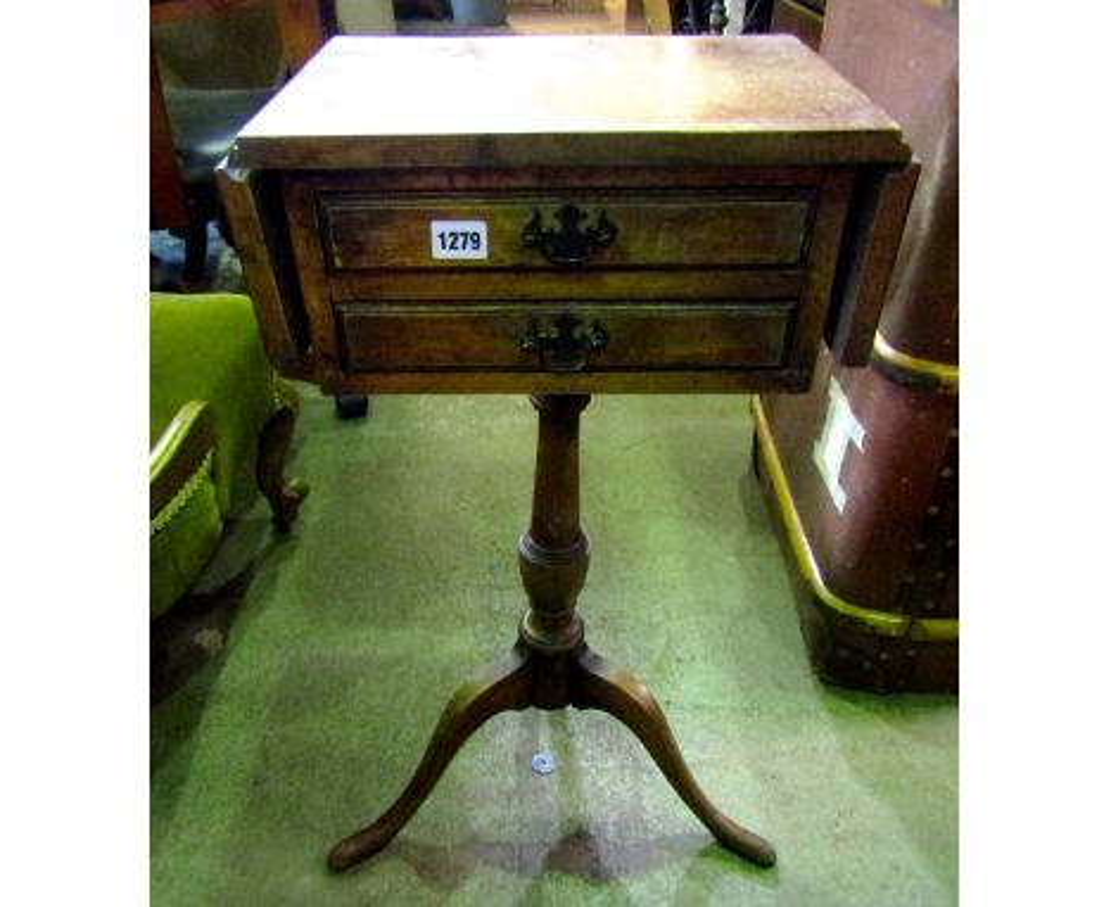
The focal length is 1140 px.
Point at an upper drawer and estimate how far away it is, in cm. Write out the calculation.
Position in the image: (566, 231)
Endpoints: (324, 231), (808, 226)
Apparent span = sqrt((808 - 324)^2 + (231 - 226)^2) = 484 px
Actual span: about 33.5 cm
Depth = focal length * actual span / apparent span = 1140 * 33.5 / 484 = 78.9 cm
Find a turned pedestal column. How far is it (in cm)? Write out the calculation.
Position in the image: (551, 656)
Endpoints: (547, 708), (570, 395)
Apparent span = sqrt((570 - 547)^2 + (708 - 395)^2) = 314 px
Actual span: about 30.6 cm
Depth = focal length * actual span / apparent span = 1140 * 30.6 / 314 = 111.1 cm
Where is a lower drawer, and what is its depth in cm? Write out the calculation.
Position in the image: (566, 338)
Endpoints: (343, 338), (789, 333)
Apparent span = sqrt((789 - 343)^2 + (338 - 333)^2) = 446 px
Actual span: about 32.4 cm
Depth = focal length * actual span / apparent span = 1140 * 32.4 / 446 = 82.8 cm
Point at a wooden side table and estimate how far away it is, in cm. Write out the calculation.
Position in the image: (563, 274)
Endpoints: (378, 851), (635, 39)
Apparent span = sqrt((635 - 378)^2 + (851 - 39)^2) = 852 px
Actual span: about 60.2 cm
Depth = focal length * actual span / apparent span = 1140 * 60.2 / 852 = 80.5 cm
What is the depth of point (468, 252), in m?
0.796
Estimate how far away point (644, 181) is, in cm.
77.2
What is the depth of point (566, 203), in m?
0.778
